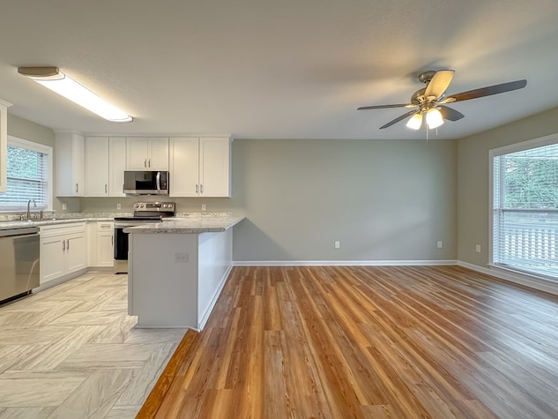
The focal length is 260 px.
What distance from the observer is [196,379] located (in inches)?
67.1

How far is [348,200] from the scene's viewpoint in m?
5.08

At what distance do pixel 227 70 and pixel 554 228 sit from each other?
463cm

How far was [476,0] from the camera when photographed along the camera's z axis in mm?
1593

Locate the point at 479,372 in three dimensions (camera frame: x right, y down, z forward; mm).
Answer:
(1389, 1131, 1784)

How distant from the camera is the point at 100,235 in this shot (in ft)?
14.4

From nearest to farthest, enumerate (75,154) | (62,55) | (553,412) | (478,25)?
(553,412) < (478,25) < (62,55) < (75,154)

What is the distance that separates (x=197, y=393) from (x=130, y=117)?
3630 mm

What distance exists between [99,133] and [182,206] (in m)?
1.92

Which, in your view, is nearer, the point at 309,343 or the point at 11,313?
the point at 309,343

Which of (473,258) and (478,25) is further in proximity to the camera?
(473,258)

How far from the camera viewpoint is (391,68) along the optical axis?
2.35 meters

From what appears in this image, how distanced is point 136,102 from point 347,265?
435 centimetres

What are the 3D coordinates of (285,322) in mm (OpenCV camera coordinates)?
(62, 1115, 2539)

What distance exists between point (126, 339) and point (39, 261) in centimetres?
216

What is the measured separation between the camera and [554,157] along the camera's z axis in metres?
3.50

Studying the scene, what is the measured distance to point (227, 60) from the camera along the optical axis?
2.22m

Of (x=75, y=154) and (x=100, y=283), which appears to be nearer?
(x=100, y=283)

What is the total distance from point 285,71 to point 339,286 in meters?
2.86

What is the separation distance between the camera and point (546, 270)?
140 inches

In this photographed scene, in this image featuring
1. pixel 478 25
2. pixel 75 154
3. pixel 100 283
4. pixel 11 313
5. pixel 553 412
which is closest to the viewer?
pixel 553 412

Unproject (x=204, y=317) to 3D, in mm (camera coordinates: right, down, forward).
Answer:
(-742, 1073, 2542)

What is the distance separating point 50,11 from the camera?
1.67 m
